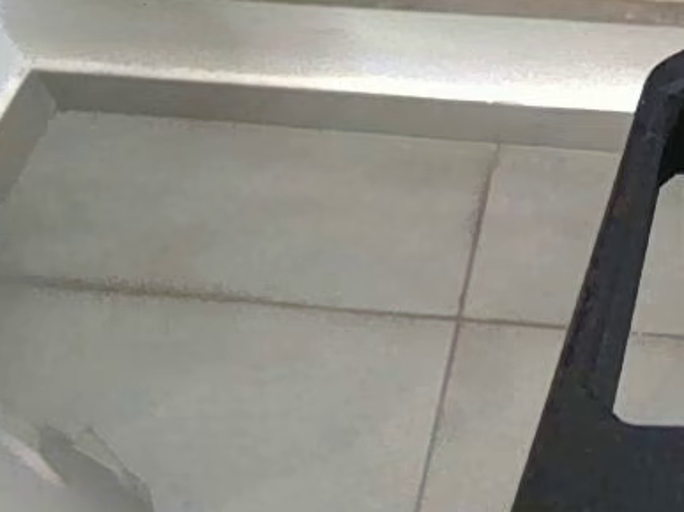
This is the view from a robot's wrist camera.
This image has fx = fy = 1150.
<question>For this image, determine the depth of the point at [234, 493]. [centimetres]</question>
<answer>124.5 cm.</answer>
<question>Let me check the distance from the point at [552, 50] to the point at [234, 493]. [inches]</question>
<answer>22.3 in.</answer>
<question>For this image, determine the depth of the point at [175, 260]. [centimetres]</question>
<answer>140.7 cm.</answer>
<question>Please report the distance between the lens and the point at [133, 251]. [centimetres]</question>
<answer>142.5 cm.</answer>
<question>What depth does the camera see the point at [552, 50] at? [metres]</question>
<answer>1.260 m.</answer>
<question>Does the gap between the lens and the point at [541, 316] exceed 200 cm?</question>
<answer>Nope.</answer>
